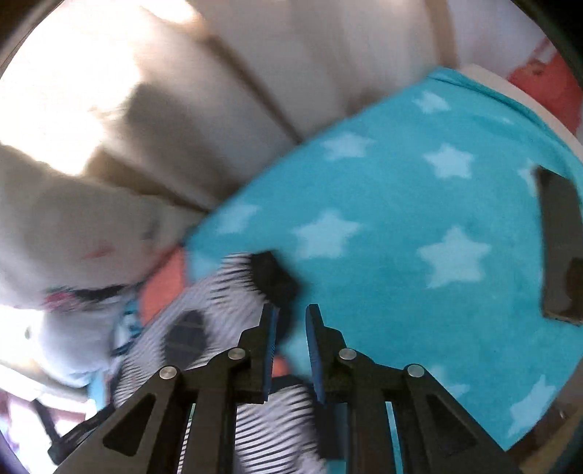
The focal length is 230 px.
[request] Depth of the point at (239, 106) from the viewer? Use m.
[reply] That's 0.208 m.
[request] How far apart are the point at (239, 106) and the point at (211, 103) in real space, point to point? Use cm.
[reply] Roughly 3.0 cm.
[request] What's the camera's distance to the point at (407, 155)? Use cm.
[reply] 21.3 cm.
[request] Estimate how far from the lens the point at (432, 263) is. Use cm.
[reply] 15.9 cm, roughly.
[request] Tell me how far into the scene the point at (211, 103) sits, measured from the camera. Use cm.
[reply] Approximately 19.3 cm.
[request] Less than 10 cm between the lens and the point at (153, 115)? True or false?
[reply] false
